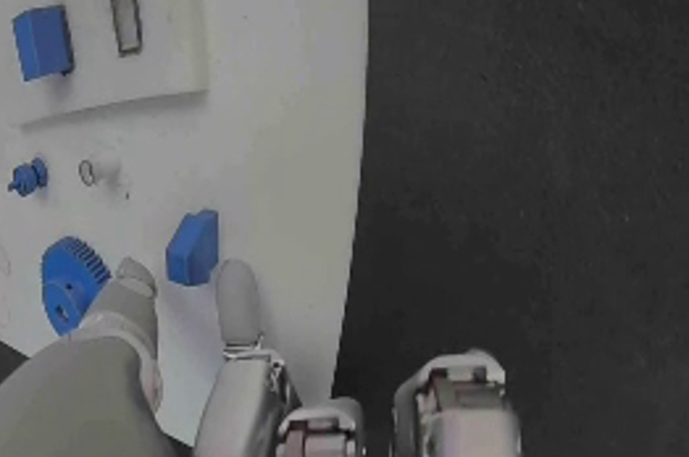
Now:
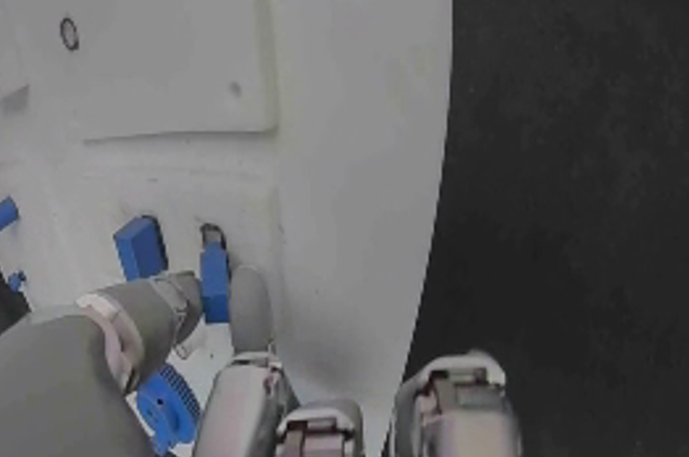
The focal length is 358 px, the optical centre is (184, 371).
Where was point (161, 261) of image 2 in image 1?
[63, 52]
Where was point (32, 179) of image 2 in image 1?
out of view
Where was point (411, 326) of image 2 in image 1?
[363, 18]
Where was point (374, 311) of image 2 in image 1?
[314, 12]
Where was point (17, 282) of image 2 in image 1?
out of view
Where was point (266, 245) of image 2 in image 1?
out of view
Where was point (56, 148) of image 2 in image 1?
out of view
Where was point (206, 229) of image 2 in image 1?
out of view
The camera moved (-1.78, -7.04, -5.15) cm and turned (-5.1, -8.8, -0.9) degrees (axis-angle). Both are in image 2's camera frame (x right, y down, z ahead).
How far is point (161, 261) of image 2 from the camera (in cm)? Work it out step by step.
In image 1: (63, 52)
Lens distortion: too large to triangulate
Depth: about 16.2 cm
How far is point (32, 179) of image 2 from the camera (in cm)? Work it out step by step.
In image 1: out of view, so can't triangulate
Depth: about 21.5 cm
